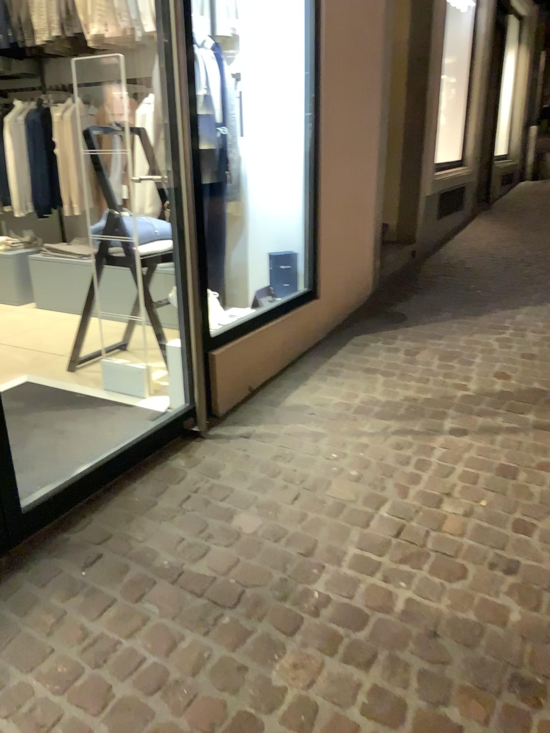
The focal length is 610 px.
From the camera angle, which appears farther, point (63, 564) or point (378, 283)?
point (378, 283)

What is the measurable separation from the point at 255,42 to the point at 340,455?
2.34 metres

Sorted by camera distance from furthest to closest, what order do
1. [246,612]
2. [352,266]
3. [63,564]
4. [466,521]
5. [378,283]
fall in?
[378,283]
[352,266]
[466,521]
[63,564]
[246,612]

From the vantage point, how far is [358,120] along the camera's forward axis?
12.5ft

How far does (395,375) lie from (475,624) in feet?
5.44

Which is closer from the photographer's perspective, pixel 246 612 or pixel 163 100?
pixel 246 612

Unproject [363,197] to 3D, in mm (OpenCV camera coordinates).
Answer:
(612, -1094, 4125)

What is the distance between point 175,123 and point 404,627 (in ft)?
6.22

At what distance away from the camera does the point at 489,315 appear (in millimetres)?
4023

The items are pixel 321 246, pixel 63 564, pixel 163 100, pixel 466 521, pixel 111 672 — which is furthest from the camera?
pixel 321 246

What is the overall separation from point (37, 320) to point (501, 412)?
3.34 m

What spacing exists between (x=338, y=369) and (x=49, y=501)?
5.69ft

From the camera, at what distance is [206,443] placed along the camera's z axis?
2.53 metres

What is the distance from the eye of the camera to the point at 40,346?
3961 millimetres

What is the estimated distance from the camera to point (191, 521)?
2.04 meters

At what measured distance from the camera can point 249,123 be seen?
138 inches

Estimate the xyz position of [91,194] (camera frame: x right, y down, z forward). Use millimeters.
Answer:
(-1372, -1234, 4570)

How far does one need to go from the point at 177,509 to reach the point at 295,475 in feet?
1.56

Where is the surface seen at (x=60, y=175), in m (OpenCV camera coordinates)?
(-1.58, -1.36, 4.48)

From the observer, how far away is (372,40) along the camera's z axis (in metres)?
3.87

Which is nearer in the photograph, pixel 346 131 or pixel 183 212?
pixel 183 212

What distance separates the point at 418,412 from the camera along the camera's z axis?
9.13 ft

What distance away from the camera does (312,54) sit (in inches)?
127
